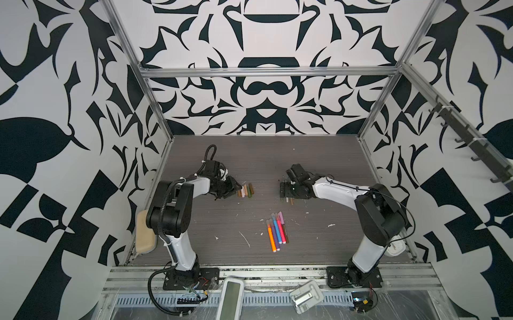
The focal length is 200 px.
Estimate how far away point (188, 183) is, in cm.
55.1
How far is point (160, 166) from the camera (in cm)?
115.4
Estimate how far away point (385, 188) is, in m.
0.515
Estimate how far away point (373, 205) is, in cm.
49.0
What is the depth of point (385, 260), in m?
0.794
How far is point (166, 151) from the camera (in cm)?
122.2
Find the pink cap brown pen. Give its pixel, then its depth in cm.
(282, 219), 89.3 cm
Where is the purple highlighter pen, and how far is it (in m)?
(274, 233), 0.851 m
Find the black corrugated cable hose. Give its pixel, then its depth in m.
(173, 264), 0.619 m
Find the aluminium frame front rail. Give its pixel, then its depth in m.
(255, 278), 0.763 m
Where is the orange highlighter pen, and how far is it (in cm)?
(271, 240), 83.6 cm
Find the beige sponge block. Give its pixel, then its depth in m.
(144, 245), 0.801 m
